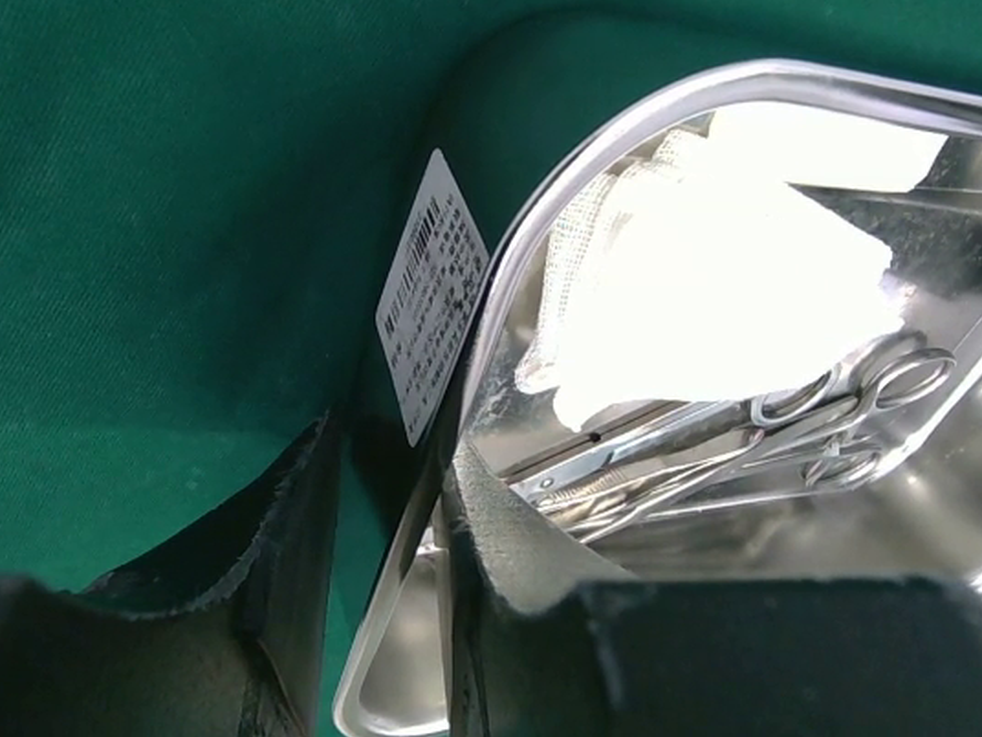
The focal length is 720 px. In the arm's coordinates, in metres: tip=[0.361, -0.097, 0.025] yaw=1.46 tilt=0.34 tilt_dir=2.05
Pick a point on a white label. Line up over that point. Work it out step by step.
White label: at (440, 263)
Spot straight below the gripper: (386, 424)
Offset right in the image ~ 0.005 m
Offset up in the image ~ 0.049 m
Image right, in the arm's axes = (cos(yaw), sin(yaw)) = (cos(1.46), sin(1.46)) = (0.111, 0.994)
Image up, in the arm's axes = (-sin(yaw), cos(yaw)) = (-0.994, 0.111)
Move = offset right * image right + offset up * image up = 0.005 * (0.111, 0.994) + 0.049 * (-0.994, 0.111) = (-0.048, 0.010) m
Target = tip + move = (0.361, -0.097) + (-0.048, 0.010) = (0.313, -0.087) m
Length of the move = sqrt((-0.048)**2 + 0.010**2) = 0.049 m
Already lined up (within 0.02 m)? 0.049 >= 0.02, so no
